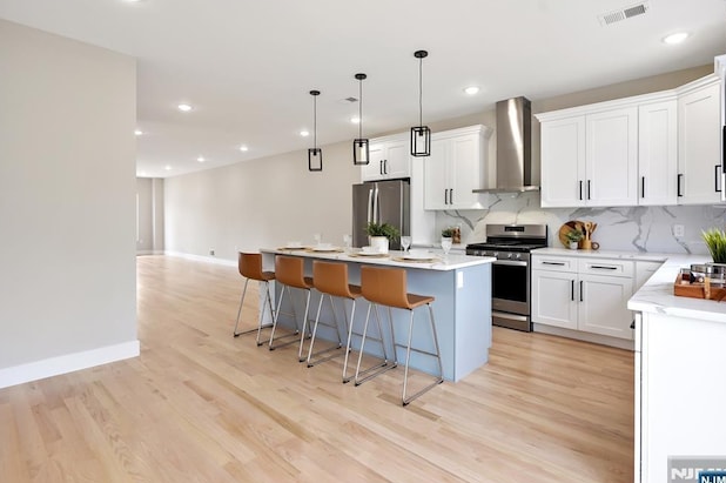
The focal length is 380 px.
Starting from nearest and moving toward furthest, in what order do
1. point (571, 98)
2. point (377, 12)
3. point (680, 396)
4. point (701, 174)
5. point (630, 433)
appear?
point (680, 396)
point (630, 433)
point (377, 12)
point (701, 174)
point (571, 98)

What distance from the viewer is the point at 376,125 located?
5.98 metres

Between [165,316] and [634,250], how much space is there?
5557mm

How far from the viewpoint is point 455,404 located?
2548 mm

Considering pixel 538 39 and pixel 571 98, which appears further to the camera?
pixel 571 98

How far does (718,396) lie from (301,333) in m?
3.43

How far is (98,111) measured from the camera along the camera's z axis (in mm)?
3270

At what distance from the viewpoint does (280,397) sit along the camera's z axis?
265 centimetres

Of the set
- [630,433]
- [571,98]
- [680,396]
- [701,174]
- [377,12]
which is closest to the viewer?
[680,396]

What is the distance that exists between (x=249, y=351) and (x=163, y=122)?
4.22m

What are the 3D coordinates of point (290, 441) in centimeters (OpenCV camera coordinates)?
(-40, 111, 213)

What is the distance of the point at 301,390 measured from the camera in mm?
2766

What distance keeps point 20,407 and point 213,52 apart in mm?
3044

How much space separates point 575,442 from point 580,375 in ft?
3.61

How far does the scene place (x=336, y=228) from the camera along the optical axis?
733 cm

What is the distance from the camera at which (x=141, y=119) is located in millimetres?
5689

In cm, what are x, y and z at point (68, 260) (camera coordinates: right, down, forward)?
(-241, 15, 315)

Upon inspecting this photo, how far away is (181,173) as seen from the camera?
11.8 m

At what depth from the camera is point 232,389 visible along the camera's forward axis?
278 centimetres

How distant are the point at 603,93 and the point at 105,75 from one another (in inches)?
195

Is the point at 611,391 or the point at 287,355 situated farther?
the point at 287,355

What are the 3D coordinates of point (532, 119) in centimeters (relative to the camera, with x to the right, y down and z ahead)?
(210, -151, 468)

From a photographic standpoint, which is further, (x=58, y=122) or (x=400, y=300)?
(x=58, y=122)
